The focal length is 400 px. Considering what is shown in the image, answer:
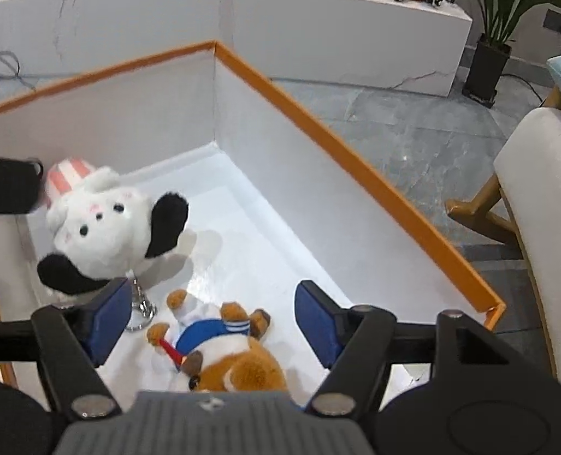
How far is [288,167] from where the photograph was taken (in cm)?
29.9

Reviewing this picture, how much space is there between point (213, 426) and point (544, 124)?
0.680 meters

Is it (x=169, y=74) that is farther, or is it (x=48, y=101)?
(x=169, y=74)

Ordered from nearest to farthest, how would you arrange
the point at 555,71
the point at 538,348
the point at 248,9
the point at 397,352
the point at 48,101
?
1. the point at 397,352
2. the point at 48,101
3. the point at 555,71
4. the point at 538,348
5. the point at 248,9

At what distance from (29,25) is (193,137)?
1079mm

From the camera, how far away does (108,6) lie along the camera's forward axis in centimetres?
99.4

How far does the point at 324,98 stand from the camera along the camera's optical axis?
1.193 metres

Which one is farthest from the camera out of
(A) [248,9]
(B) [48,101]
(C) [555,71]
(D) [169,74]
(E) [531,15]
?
(E) [531,15]

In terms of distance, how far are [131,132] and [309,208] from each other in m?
0.166

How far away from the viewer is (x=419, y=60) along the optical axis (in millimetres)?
1185

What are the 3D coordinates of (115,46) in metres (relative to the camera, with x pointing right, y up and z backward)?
(-0.497, 0.558, -1.098)

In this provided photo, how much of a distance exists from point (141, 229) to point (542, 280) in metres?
0.535

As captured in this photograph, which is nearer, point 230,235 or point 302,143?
point 302,143

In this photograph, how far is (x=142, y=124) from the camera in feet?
1.086

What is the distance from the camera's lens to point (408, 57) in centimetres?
117.4

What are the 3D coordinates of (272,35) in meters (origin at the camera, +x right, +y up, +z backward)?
(-0.011, 0.561, -1.114)

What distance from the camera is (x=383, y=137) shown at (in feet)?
3.625

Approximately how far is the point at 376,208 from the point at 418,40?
111.9 centimetres

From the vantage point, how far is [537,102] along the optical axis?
1395 millimetres

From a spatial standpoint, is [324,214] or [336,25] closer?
[324,214]

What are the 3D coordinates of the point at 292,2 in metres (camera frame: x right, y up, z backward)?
(0.053, 0.630, -1.035)

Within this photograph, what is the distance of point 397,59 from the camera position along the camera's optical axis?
118.3cm

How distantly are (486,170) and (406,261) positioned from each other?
1.007 m
